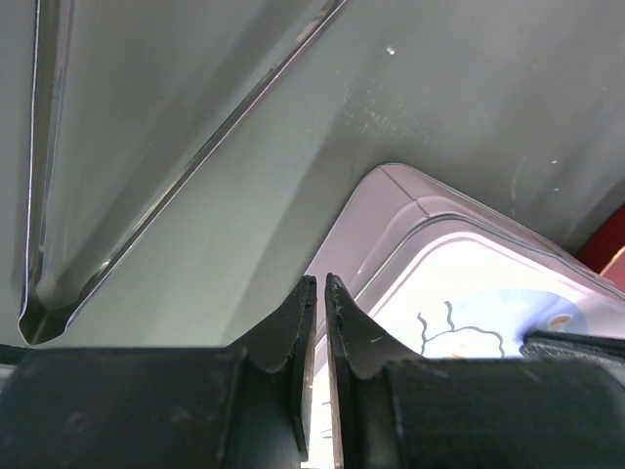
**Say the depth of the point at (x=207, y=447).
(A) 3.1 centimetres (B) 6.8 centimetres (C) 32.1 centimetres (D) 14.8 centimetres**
A

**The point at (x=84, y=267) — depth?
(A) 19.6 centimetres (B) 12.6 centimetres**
A

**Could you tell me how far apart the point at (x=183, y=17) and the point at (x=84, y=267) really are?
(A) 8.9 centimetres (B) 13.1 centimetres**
B

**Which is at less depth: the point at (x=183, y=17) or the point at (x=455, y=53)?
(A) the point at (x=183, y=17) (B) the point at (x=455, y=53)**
A

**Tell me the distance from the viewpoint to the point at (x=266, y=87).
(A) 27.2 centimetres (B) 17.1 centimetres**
B

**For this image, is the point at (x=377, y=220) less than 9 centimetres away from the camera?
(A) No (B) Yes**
A

